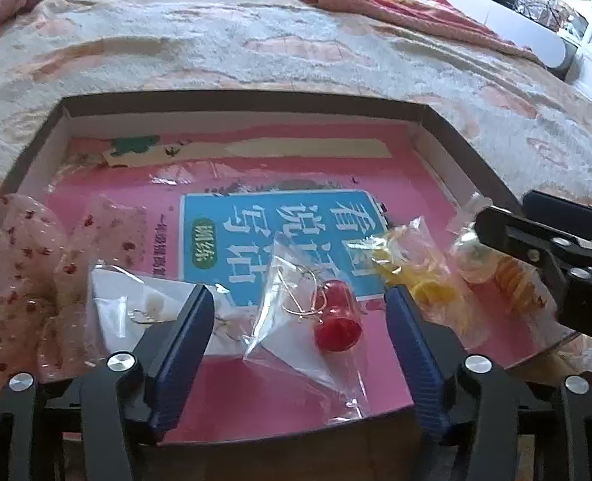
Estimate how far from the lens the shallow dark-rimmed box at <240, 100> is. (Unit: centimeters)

25.1 cm.

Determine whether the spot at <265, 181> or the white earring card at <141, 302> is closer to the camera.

The white earring card at <141, 302> is the nearer one.

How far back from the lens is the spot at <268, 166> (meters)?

That's 0.244 m.

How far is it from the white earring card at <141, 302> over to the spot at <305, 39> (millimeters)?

Roughly 457 mm.

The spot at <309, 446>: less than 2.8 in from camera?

no

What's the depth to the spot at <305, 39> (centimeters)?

Roughly 45.1 cm from the viewpoint.

